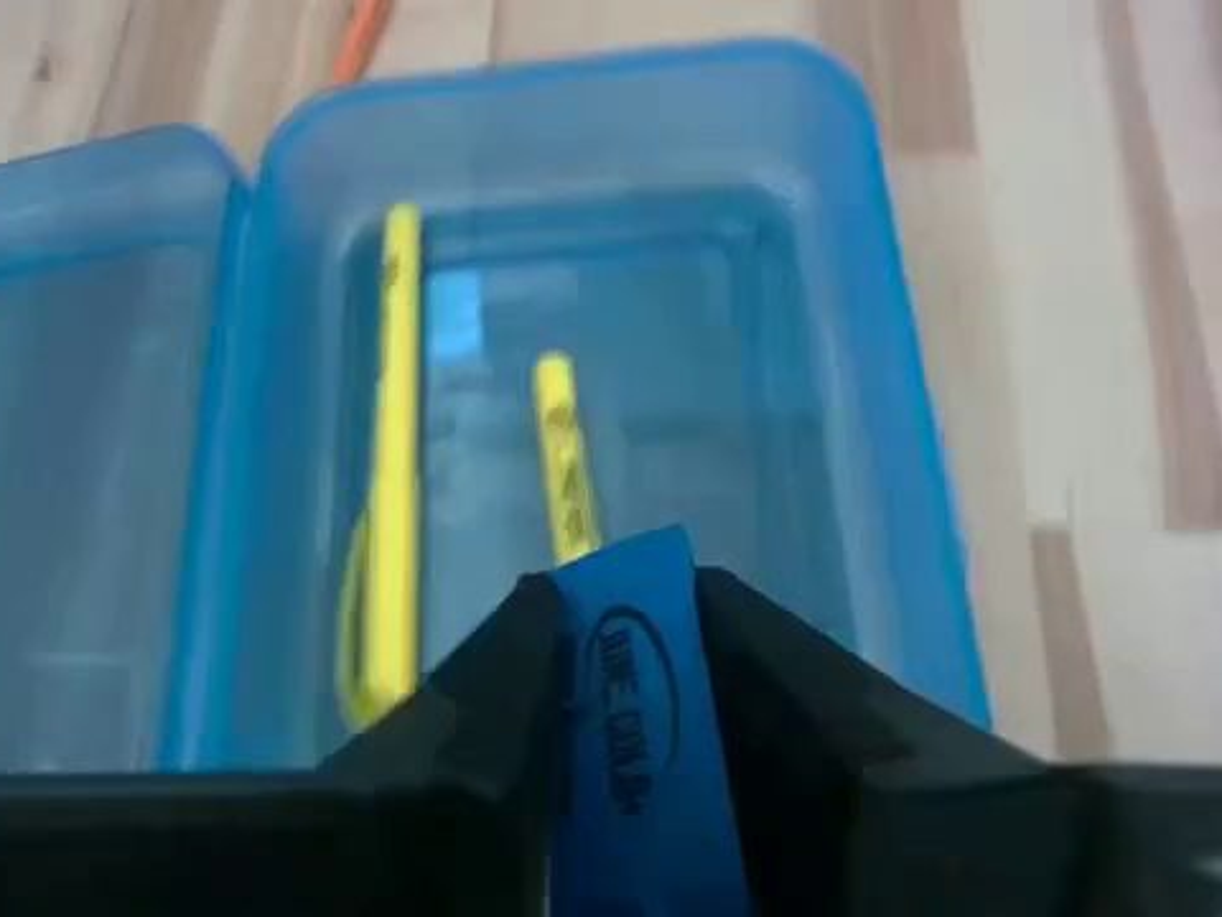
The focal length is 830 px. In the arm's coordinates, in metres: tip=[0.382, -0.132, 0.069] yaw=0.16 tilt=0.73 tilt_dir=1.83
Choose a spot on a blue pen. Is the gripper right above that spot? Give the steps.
Blue pen: pixel (630, 696)
Spot straight below the gripper: (621, 611)
Offset right in the picture: about 0.001 m
Offset up in the picture: about -0.013 m
Picture right, in the arm's axes = (cos(yaw), sin(yaw)) = (cos(0.16), sin(0.16)) = (0.987, 0.159)
Picture up, in the arm's axes = (-sin(yaw), cos(yaw)) = (-0.159, 0.987)
Move = offset right * picture right + offset up * picture up = 0.001 * (0.987, 0.159) + (-0.013) * (-0.159, 0.987) = (0.003, -0.013) m
New position = tip + move = (0.382, -0.132) + (0.003, -0.013) = (0.385, -0.145) m
Length of the move = sqrt(0.003^2 + (-0.013)^2) = 0.013 m
Lined up (within 0.02 m)? 0.013 < 0.02, so yes
